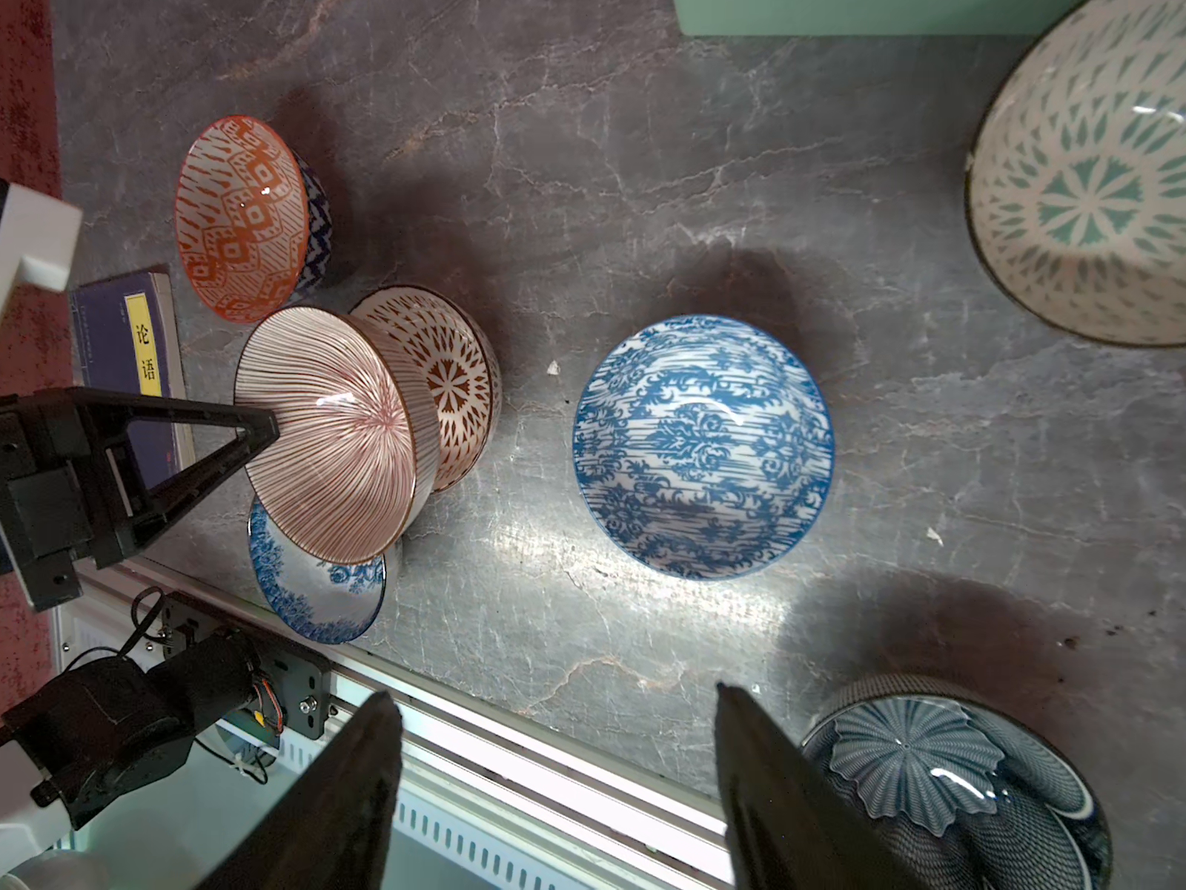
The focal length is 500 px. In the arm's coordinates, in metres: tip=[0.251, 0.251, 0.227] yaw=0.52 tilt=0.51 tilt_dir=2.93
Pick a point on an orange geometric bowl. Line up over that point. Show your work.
Orange geometric bowl: pixel (239, 215)
Where the gripper would land: (691, 488)
Error right in the picture ≈ -0.319 m
Error up in the picture ≈ 0.161 m
Picture right, in the arm's axes = (cos(yaw), sin(yaw)) = (cos(0.52), sin(0.52)) = (0.868, 0.497)
Picture up, in the arm's axes = (-sin(yaw), cos(yaw)) = (-0.497, 0.868)
Move = error right × picture right + error up × picture up = -0.319 × (0.868, 0.497) + 0.161 × (-0.497, 0.868) = (-0.357, -0.019) m
Target = tip + move = (0.251, 0.251) + (-0.357, -0.019) = (-0.106, 0.232) m
Distance to move = √((-0.357)² + (-0.019)²) = 0.358 m
Lined up to begin with (within 0.02 m)? 0.358 ≥ 0.02, so no
